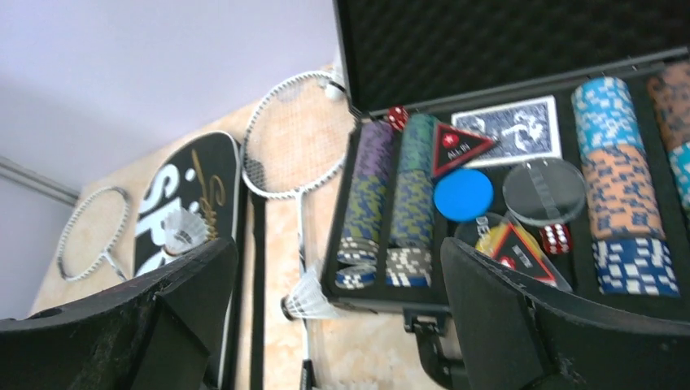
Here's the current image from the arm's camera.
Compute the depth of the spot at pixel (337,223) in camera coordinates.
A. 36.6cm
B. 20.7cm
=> A
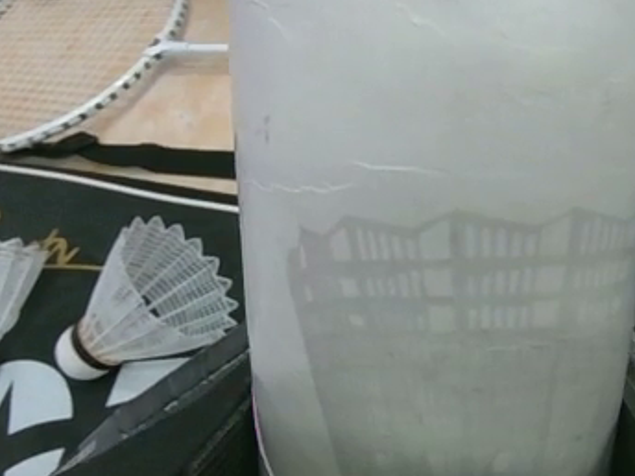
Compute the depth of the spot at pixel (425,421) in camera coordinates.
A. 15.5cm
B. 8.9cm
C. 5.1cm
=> B
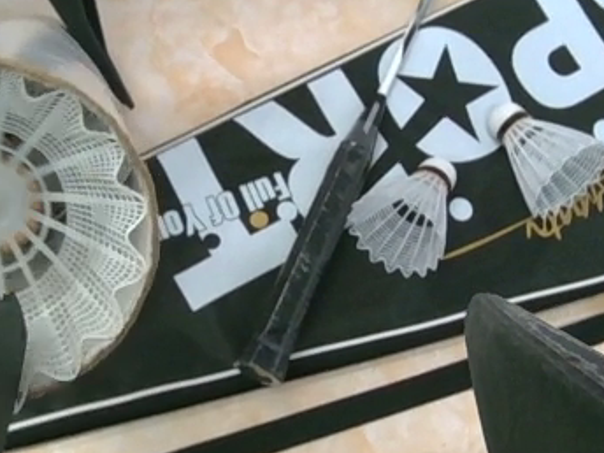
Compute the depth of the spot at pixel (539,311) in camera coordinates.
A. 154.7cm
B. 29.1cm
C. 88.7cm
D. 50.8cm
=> D
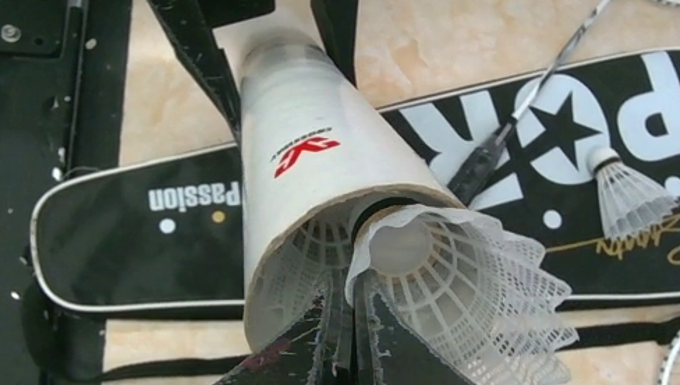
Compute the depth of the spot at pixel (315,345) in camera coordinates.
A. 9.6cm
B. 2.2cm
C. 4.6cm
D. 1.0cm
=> A
